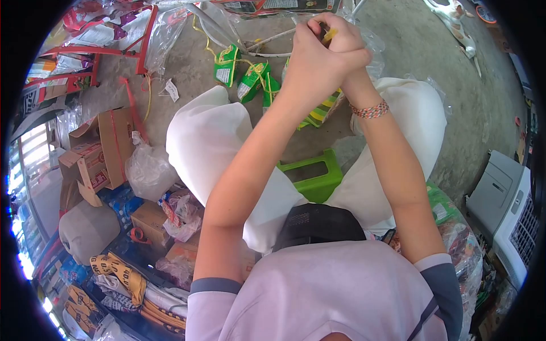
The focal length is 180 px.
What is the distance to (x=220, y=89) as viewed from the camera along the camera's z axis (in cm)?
50.0

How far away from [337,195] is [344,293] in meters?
0.308

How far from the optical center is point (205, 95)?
0.414 meters

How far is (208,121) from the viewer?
26.0cm

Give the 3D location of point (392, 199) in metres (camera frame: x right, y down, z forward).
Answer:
(0.194, 0.038, 0.244)

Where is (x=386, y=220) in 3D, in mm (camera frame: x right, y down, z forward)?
(256, 103, 338)

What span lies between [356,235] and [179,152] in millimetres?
370

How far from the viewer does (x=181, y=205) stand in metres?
0.810

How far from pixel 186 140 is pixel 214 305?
0.237 meters

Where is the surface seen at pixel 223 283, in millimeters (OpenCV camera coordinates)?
(-70, 144, 194)

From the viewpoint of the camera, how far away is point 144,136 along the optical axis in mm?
749

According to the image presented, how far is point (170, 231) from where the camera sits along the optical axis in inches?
32.92

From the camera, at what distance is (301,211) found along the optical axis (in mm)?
380

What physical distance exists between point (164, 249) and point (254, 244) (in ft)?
2.701

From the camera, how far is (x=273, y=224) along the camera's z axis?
36.9cm

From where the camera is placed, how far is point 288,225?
1.165ft
